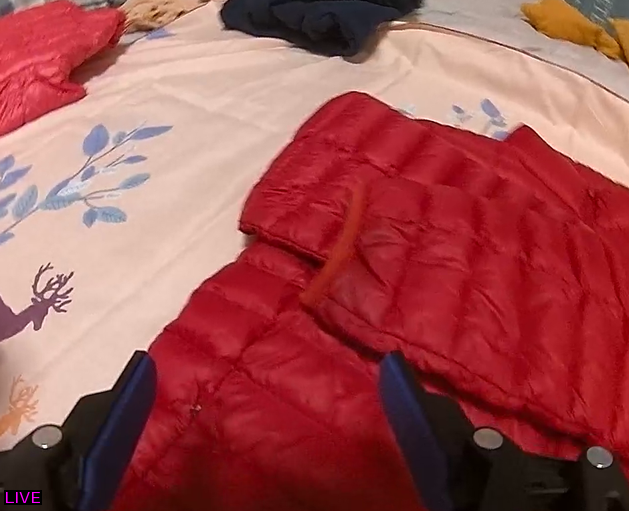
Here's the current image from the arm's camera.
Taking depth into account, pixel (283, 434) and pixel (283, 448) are 0.7 centimeters apart.
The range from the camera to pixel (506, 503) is 5.9 centimeters.
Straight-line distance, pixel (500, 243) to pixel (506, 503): 17.2 centimeters.
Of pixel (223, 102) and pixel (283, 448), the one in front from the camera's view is pixel (283, 448).
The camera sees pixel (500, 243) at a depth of 21.0 centimeters.
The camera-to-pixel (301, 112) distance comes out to 41.7 centimeters.
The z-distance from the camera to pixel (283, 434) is 17.1 centimeters.
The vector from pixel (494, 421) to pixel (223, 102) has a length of 40.1 centimeters.
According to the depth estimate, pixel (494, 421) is 17.6 centimeters from the camera.
